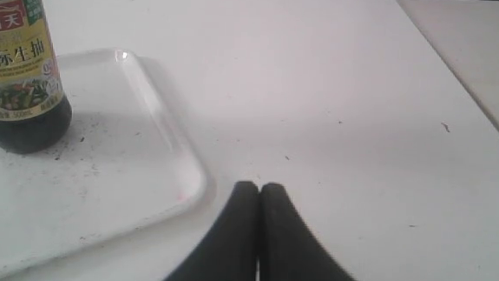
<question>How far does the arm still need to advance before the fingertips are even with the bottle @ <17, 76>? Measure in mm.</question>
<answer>211mm</answer>
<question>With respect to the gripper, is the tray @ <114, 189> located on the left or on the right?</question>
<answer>left</answer>
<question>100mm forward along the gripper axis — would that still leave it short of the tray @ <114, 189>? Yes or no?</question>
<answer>yes</answer>
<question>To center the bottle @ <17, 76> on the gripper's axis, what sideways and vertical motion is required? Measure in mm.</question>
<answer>left by 179mm; down by 25mm</answer>
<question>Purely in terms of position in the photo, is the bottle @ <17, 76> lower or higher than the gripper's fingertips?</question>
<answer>higher</answer>
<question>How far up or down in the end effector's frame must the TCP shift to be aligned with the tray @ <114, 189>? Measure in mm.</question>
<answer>down by 113mm</answer>
